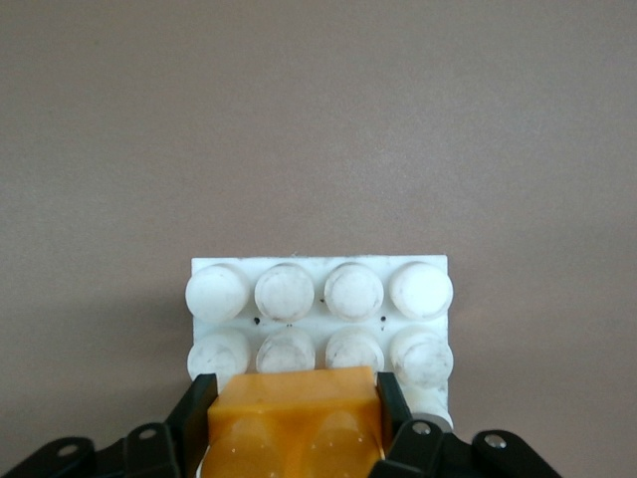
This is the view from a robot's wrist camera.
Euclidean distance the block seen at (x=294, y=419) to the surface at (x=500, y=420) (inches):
5
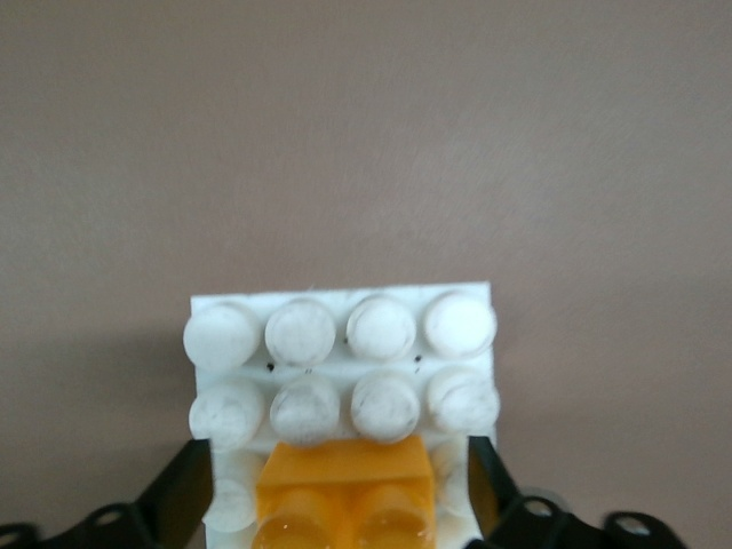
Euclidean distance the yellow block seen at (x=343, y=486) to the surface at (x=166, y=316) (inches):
4
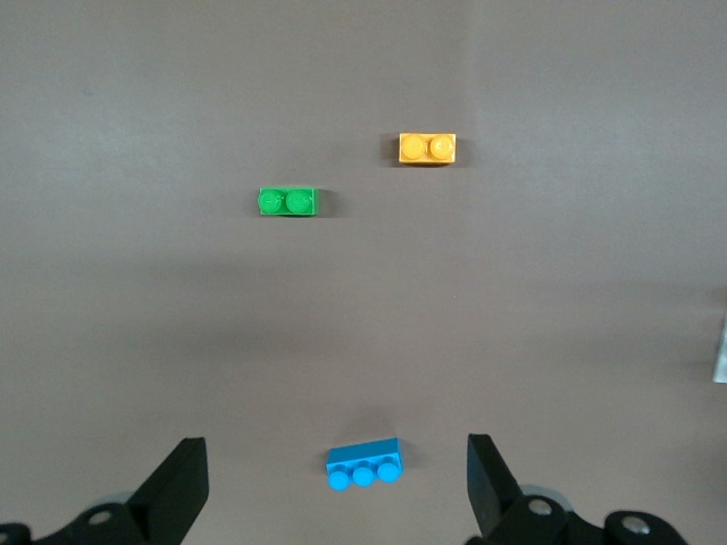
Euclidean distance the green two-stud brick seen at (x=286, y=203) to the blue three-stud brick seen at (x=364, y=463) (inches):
13
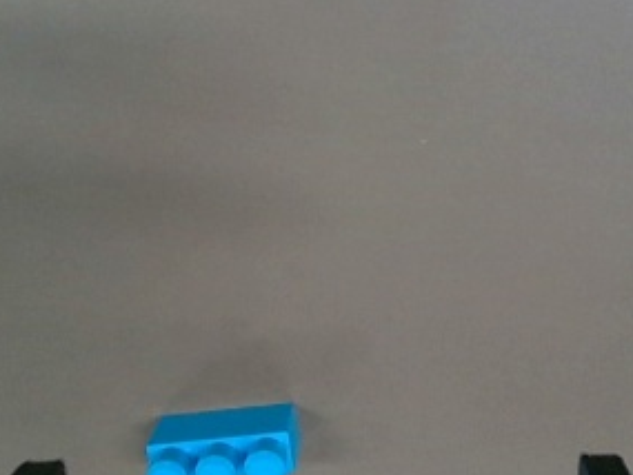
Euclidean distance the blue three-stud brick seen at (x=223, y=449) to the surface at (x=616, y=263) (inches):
11
